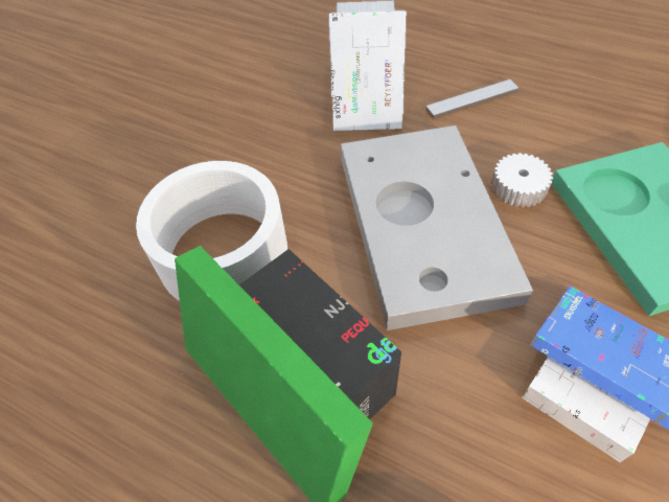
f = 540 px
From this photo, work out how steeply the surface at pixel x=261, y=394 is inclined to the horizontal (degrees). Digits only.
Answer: 77
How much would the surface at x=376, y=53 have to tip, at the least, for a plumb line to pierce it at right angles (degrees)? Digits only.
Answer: 67
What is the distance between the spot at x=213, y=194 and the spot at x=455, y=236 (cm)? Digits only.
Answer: 18
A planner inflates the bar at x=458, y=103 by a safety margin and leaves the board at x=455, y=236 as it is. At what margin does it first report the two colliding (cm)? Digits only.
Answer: 3
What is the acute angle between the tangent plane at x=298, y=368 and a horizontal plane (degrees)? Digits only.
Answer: 13
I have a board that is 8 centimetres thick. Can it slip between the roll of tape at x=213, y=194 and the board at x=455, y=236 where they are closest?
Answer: No
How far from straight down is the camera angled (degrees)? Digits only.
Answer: 36
